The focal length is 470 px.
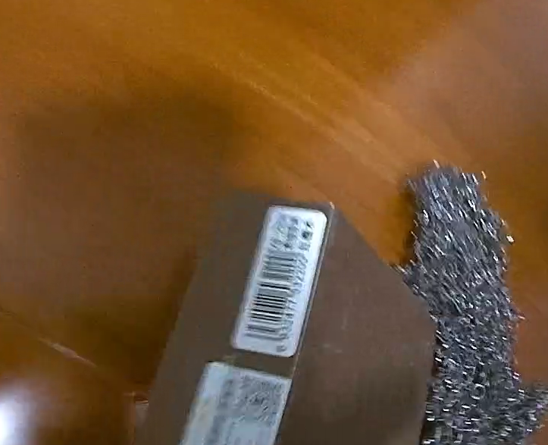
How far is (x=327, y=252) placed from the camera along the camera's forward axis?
108 millimetres

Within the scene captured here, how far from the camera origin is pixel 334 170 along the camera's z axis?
0.602ft

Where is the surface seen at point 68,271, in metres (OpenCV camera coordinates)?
(-0.067, 0.014, 0.143)

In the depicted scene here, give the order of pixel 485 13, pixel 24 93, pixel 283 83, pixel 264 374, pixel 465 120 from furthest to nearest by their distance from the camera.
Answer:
pixel 485 13
pixel 465 120
pixel 283 83
pixel 24 93
pixel 264 374

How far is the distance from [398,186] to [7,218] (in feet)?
0.492

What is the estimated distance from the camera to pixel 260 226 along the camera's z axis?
0.115 m

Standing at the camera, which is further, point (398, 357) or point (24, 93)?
point (24, 93)

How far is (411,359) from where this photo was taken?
0.139m

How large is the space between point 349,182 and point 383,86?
0.054 m

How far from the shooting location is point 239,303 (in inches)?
4.14

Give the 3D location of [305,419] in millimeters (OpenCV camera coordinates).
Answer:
(7, 42, 94)

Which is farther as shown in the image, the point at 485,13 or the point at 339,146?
the point at 485,13

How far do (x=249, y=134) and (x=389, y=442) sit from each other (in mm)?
118

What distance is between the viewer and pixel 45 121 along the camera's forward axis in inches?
6.04

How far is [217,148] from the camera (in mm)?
171

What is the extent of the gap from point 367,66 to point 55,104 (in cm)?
13.2

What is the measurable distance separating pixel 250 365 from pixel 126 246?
0.244ft

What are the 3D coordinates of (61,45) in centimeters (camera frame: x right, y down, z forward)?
(-8.0, -7.4, 16.3)

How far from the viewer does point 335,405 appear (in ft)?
0.340

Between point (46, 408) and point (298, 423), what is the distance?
88mm

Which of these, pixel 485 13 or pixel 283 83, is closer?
pixel 283 83

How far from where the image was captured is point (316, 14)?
0.667ft

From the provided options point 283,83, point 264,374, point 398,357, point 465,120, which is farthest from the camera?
point 465,120
